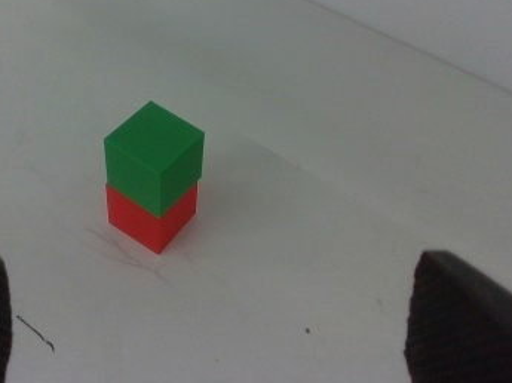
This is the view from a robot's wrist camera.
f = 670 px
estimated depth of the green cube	17.8 inches
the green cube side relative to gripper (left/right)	left
